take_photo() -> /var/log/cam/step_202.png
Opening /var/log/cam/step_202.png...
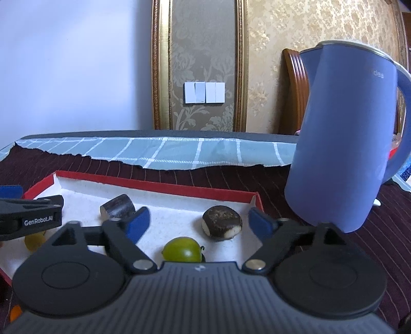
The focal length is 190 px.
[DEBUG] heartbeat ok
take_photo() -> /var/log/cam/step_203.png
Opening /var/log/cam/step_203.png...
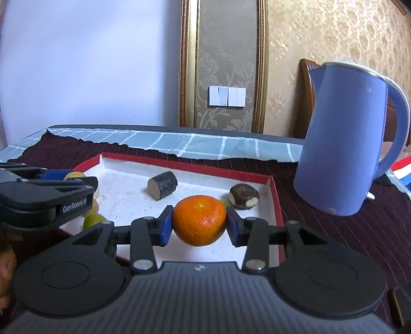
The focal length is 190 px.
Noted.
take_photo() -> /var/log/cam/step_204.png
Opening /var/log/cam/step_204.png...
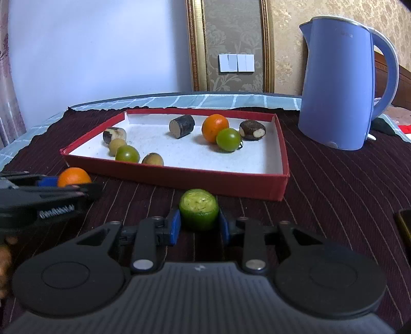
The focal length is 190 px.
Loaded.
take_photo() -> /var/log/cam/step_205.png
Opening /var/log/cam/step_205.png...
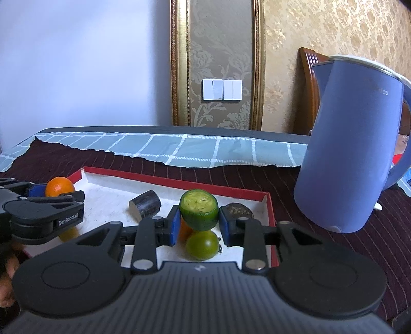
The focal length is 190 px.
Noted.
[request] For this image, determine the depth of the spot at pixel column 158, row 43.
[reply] Roughly 0.723 metres.
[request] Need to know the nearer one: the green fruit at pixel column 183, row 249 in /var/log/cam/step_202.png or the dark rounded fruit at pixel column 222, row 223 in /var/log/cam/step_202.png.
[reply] The green fruit.
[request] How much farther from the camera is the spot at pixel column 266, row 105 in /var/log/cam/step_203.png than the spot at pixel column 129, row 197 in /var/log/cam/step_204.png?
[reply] 0.709 metres.
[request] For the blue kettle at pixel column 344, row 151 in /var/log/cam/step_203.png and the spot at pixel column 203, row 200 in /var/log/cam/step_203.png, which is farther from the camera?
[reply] The blue kettle at pixel column 344, row 151 in /var/log/cam/step_203.png.
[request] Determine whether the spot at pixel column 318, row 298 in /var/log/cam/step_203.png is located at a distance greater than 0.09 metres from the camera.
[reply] No.
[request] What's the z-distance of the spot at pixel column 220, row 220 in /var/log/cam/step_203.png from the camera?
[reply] Roughly 0.121 metres.
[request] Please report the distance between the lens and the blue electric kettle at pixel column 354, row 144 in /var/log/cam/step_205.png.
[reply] Roughly 0.170 metres.
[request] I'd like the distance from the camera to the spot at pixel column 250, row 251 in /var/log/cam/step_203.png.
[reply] Roughly 0.065 metres.
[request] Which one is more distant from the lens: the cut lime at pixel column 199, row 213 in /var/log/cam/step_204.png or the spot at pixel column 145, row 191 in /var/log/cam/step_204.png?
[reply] The spot at pixel column 145, row 191 in /var/log/cam/step_204.png.
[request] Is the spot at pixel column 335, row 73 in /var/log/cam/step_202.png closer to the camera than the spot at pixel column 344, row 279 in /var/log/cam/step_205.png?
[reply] No.
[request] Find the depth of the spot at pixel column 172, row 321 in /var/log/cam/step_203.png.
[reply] Roughly 0.034 metres.
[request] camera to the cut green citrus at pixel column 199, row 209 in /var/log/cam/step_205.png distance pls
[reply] Roughly 0.132 metres.
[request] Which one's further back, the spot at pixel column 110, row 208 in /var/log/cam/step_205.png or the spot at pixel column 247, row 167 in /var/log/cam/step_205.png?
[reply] The spot at pixel column 247, row 167 in /var/log/cam/step_205.png.
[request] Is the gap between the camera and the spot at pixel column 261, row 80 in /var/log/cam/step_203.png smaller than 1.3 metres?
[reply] Yes.
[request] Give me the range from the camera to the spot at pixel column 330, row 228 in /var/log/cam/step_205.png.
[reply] Roughly 0.212 metres.
